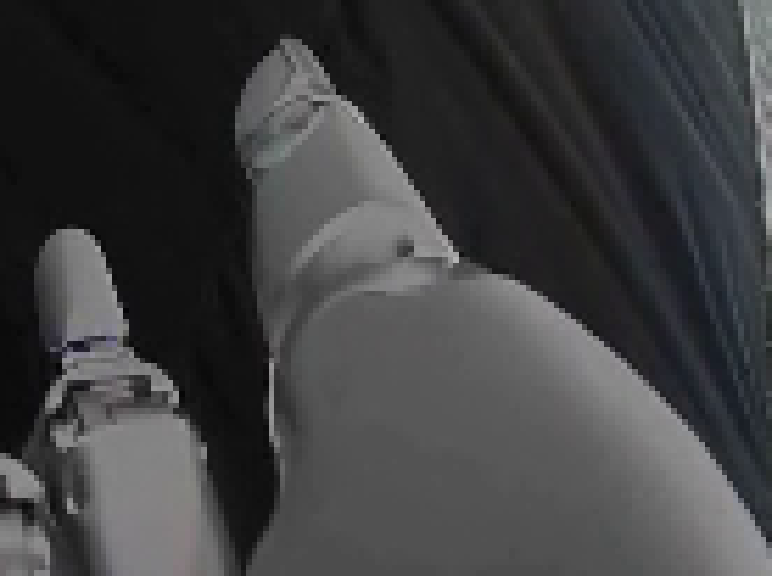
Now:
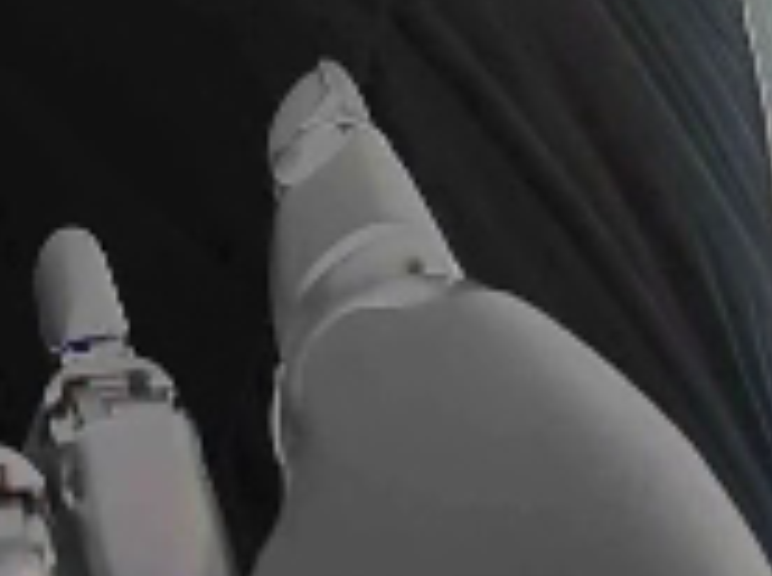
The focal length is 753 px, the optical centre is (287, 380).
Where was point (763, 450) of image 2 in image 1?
[734, 399]
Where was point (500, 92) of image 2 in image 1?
[479, 14]
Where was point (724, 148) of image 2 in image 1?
[707, 93]
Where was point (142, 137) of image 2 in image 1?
[110, 29]
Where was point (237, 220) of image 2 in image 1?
[204, 117]
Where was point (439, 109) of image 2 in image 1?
[415, 24]
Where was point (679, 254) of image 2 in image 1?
[656, 192]
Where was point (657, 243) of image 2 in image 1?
[634, 178]
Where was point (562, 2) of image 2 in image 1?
out of view
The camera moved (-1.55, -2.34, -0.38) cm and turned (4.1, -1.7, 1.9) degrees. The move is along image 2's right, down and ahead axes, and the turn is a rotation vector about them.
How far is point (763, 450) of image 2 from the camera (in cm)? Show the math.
In image 1: (734, 399)
Lens distortion: too large to triangulate
Depth ~ 134.8 cm
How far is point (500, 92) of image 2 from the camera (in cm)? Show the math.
In image 1: (479, 14)
Lens distortion: too large to triangulate
Depth ~ 106.7 cm
